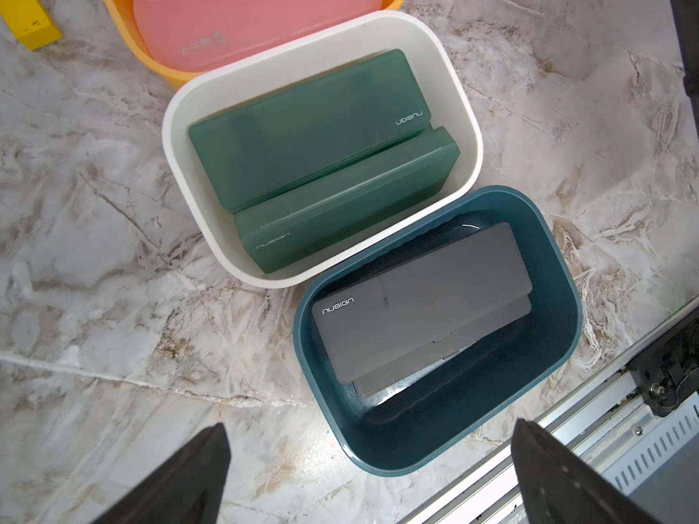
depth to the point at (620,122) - 36 centimeters.
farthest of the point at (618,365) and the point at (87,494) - The point at (618,365).
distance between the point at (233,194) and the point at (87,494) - 27 centimeters.
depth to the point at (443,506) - 29 centimeters.
